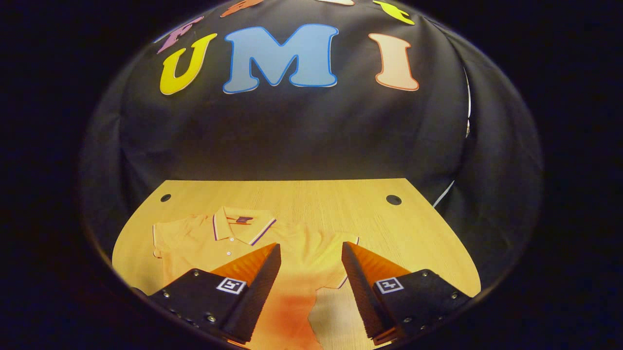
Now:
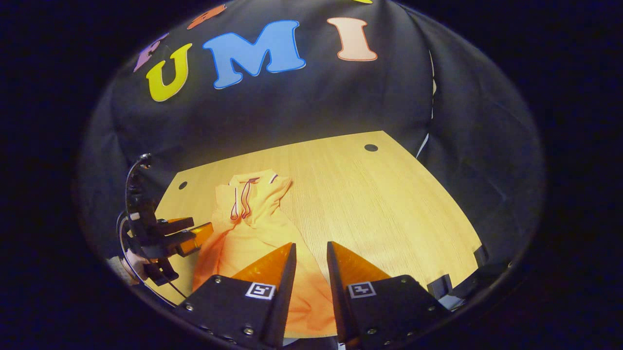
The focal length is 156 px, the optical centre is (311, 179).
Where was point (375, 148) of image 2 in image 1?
[399, 200]
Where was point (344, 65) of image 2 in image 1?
[380, 91]
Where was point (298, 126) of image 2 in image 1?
[312, 159]
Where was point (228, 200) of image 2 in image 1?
[209, 235]
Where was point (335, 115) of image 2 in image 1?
[358, 152]
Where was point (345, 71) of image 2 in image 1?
[380, 98]
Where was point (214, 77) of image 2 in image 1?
[226, 78]
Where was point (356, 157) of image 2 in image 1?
[376, 210]
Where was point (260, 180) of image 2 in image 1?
[253, 222]
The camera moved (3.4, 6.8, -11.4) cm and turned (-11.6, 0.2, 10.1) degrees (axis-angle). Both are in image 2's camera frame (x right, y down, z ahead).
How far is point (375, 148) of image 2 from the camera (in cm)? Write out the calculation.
Same point in image 1: (399, 200)
Lens distortion: too large to triangulate
Depth by eye ~ 56.3 cm
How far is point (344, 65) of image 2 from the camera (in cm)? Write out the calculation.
Same point in image 1: (380, 91)
Lens distortion: too large to triangulate
Depth by eye ~ 44.4 cm
